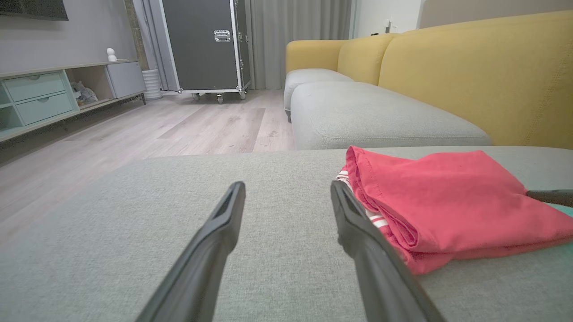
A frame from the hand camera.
The straight-line distance between the black wheeled case seen at 206,45 and the garment seen at 447,201 is 2.58 meters.
The straight-line distance between the spot at pixel 221,53 and the spot at pixel 51,150 is 1.65 meters.
The straight-line distance between the spot at pixel 488,278 and the spot at pixel 404,27 is 2.11 meters.
The straight-line distance between the spot at pixel 269,190 and the spot at pixel 498,218 is 0.24 meters.
The distance from the camera to the black wheeled case seen at 206,45 comes out to 2.21 meters.
The camera sees the spot at pixel 404,27 at a depth of 1.70 meters.
